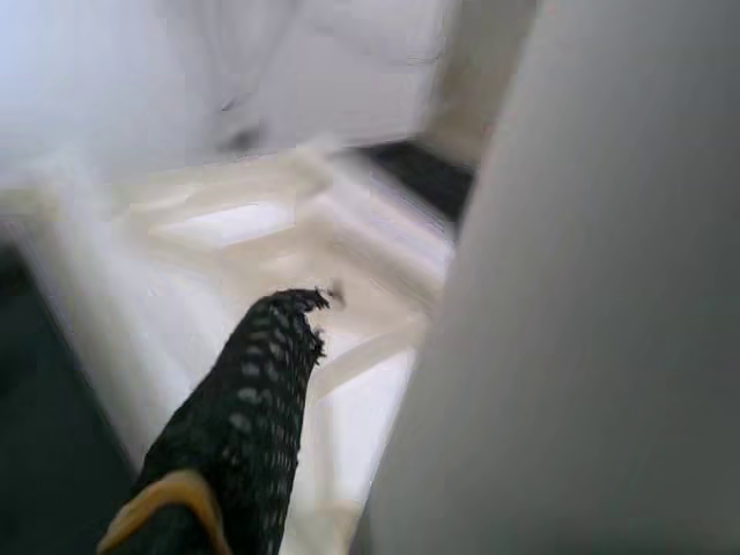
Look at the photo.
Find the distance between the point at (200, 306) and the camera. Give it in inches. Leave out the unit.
14.9
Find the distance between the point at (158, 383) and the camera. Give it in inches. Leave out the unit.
12.5
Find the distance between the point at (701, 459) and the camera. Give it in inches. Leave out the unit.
1.8
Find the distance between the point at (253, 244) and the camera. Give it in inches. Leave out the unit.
18.0
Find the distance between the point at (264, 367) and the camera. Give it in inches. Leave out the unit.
2.8
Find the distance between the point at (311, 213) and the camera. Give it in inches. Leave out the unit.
19.2
